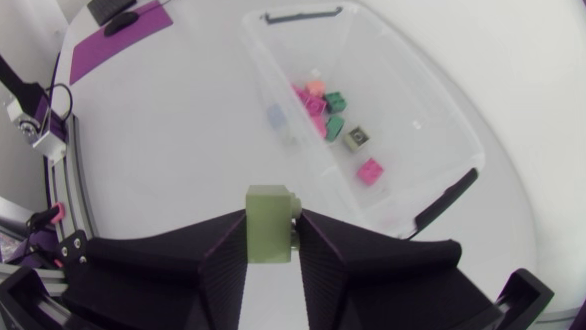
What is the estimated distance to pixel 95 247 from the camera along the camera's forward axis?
0.036 metres

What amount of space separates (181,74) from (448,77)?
0.681 meters

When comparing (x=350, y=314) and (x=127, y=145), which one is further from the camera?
(x=127, y=145)

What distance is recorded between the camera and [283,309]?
0.266 metres

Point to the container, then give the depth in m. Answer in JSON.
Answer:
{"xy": [417, 95], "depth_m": 0.248}

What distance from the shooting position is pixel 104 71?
0.384 metres

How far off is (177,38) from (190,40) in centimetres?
4.2

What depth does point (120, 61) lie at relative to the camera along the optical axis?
400 mm

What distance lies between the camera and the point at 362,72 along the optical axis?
318mm

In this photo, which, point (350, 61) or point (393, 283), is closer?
point (393, 283)

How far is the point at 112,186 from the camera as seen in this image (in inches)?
11.59

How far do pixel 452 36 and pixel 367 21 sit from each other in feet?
1.266

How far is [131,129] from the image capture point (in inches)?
13.27

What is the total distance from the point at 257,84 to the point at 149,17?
18.37 inches

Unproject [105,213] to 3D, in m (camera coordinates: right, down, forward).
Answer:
(-0.307, 0.086, 0.276)

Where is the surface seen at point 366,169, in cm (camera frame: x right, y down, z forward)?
(11.2, 0.8, 33.4)

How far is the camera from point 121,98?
1.179 ft
